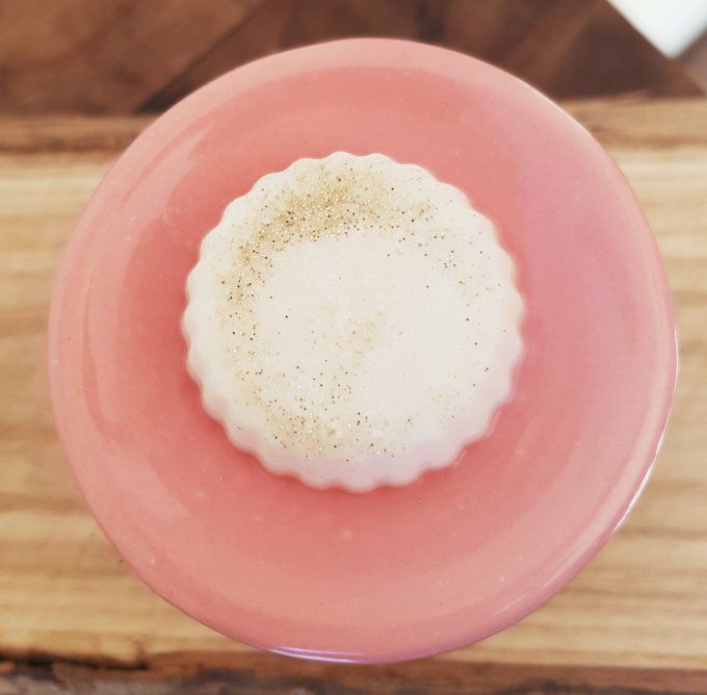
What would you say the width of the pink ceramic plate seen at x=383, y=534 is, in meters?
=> 0.124
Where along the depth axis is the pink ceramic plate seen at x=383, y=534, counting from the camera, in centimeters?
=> 24.0
